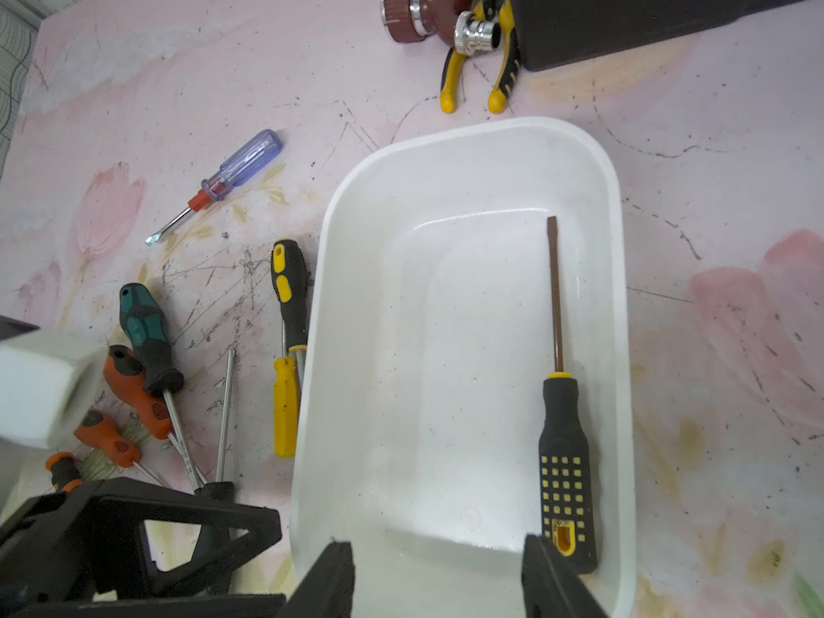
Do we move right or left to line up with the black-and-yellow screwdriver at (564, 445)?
right
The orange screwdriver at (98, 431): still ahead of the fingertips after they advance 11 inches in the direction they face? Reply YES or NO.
NO
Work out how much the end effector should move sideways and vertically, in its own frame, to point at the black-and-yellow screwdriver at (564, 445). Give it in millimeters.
67 right / 50 down
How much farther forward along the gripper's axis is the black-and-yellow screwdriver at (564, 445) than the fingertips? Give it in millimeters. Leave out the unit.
97
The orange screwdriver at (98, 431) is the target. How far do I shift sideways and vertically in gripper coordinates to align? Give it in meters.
0.297 left / 0.133 down
